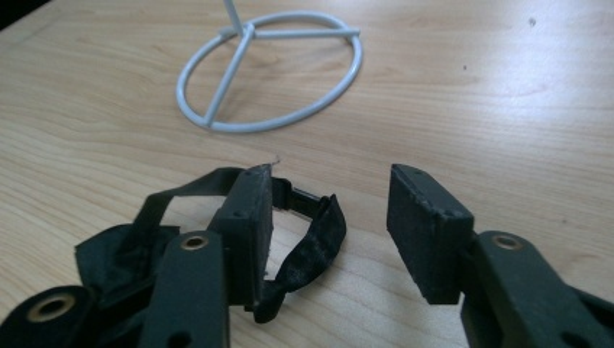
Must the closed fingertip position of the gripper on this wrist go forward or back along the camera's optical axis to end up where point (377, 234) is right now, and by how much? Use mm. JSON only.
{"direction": "forward", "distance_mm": 25}

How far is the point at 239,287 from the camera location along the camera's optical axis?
0.07 meters

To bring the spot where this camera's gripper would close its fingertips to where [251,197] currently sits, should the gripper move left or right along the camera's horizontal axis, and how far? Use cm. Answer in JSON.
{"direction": "left", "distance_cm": 2.3}

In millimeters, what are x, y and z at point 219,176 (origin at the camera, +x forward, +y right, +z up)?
(147, -41, -1)

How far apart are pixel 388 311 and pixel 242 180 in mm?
75

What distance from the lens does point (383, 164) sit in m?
0.16

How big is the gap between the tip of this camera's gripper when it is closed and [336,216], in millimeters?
24

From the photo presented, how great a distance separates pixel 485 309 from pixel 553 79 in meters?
0.17

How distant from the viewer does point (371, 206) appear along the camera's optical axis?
0.15 m

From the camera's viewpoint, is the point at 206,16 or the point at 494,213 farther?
the point at 206,16

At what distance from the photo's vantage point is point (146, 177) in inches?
7.34

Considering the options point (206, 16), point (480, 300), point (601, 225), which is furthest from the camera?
point (206, 16)

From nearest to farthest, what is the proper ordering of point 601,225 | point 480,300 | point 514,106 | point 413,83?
point 480,300, point 601,225, point 514,106, point 413,83

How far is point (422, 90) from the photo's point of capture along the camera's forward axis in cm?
18.5

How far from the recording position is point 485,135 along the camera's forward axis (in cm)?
15.7

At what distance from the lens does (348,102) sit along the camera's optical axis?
0.626ft

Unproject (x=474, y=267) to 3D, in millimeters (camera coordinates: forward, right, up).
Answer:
(67, 36, -20)

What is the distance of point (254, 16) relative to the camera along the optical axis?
282 millimetres

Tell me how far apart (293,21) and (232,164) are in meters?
0.15

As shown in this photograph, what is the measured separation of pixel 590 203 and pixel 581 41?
0.377 feet

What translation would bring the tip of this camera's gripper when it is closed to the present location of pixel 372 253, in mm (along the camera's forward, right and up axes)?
(20, 19, -27)

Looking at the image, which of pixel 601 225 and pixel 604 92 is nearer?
pixel 601 225

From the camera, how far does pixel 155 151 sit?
0.20 m

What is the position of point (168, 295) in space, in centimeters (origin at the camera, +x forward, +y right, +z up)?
(5.5, -2.4, -2.1)

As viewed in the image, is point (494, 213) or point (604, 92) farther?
point (604, 92)

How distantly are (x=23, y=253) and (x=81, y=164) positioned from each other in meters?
0.06

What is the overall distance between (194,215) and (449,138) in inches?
5.37
